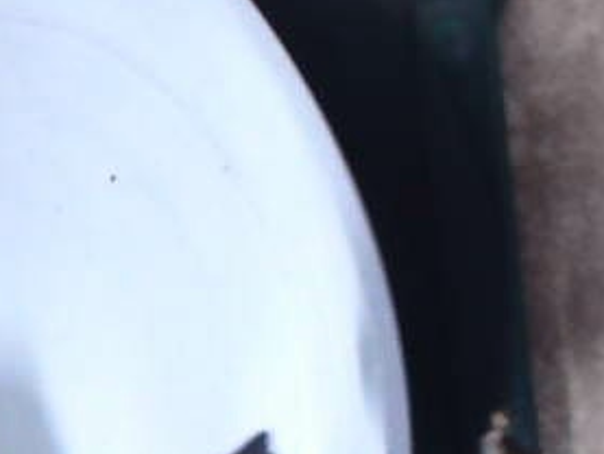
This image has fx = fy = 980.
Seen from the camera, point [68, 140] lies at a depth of 177 millimetres.
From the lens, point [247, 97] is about 145 millimetres away.
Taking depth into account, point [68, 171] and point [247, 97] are 47 millimetres apart.
